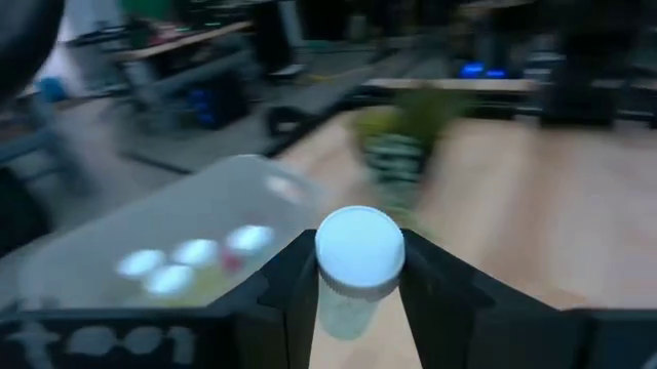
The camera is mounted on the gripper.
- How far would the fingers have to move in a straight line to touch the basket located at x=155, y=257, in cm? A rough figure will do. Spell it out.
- twenty-two centimetres
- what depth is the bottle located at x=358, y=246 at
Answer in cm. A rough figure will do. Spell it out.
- nine centimetres
